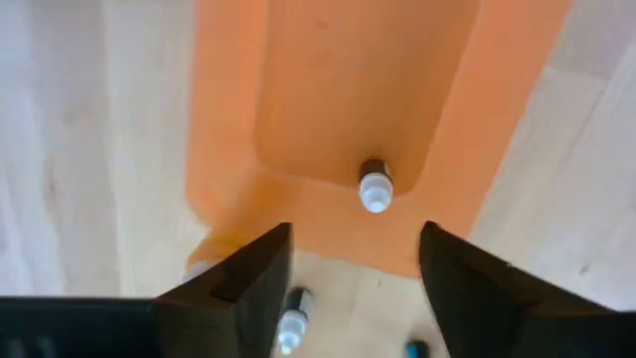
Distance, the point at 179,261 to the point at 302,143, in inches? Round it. 5 in
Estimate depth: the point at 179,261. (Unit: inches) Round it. 10 in
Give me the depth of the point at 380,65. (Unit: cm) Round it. 18 cm
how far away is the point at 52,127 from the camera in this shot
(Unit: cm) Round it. 21 cm
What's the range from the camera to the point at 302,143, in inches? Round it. 8 in
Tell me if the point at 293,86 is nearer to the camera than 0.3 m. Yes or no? yes
